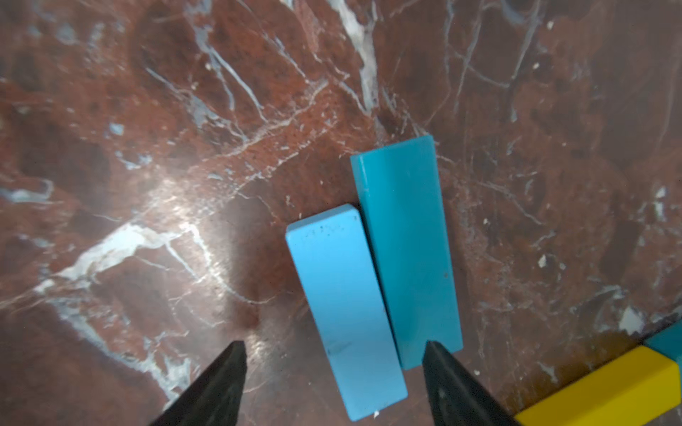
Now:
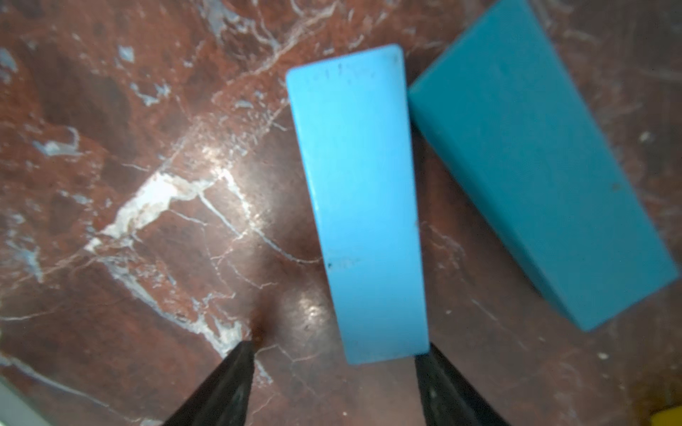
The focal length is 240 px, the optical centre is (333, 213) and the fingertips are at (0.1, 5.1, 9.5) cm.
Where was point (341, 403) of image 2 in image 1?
out of view
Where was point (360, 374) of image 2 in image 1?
[298, 400]
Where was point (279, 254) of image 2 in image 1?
[233, 296]
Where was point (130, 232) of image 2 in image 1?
[89, 275]
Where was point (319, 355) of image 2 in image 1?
[262, 386]
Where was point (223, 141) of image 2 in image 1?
[194, 202]
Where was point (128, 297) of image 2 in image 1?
[73, 338]
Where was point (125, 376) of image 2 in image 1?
[51, 423]
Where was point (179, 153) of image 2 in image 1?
[152, 209]
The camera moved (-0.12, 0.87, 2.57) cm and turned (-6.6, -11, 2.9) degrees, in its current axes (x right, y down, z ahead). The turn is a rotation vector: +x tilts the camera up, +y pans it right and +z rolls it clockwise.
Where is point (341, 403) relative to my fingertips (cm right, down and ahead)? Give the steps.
Match in image 1: out of view, so can't triangulate
Depth: about 10.8 cm
Right of the camera: about 0.3 cm
Down from the camera: about 8.0 cm
From the fingertips = (right, down, depth) - fingertips = (0.3, 8.0, 10.8) - (0.1, 5.1, 9.5) = (0.2, 2.9, 1.3) cm
If I closed now, would that point be between the fingertips? no
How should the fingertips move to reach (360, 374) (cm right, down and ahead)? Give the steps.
Match in image 1: (298, 400)
Lens distortion: small, but non-square pixels can throw off triangulation
Depth: about 10.2 cm
Right of the camera: about 1.1 cm
Down from the camera: about 6.4 cm
From the fingertips = (right, down, depth) - fingertips = (1.1, 6.4, 10.2) - (0.1, 5.1, 9.5) = (1.0, 1.3, 0.7) cm
If I closed now, would that point be between the fingertips? maybe
